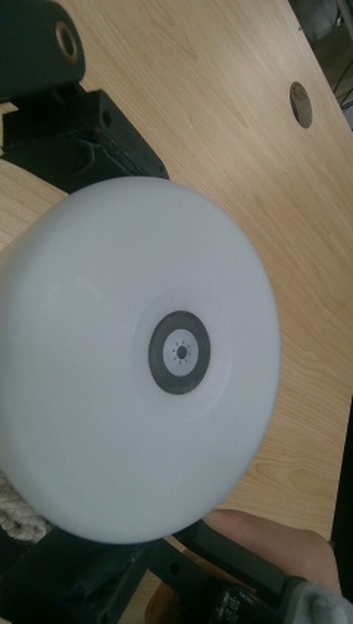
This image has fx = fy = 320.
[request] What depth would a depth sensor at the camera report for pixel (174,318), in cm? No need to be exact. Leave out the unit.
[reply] 7
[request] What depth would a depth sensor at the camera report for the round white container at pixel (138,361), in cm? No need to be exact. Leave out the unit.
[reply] 6
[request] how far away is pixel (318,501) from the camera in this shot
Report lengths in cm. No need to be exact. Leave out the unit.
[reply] 35
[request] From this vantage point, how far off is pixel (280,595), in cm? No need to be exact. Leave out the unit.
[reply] 10
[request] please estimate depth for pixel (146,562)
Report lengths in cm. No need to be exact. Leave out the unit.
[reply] 7
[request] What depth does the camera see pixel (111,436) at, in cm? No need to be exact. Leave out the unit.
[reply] 6
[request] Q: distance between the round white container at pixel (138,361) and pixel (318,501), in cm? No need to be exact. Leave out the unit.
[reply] 39
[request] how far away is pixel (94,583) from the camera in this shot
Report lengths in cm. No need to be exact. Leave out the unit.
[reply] 6
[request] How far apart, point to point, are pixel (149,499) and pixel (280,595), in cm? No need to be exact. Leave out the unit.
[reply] 8
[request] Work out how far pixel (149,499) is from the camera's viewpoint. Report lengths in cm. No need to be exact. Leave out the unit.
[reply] 6
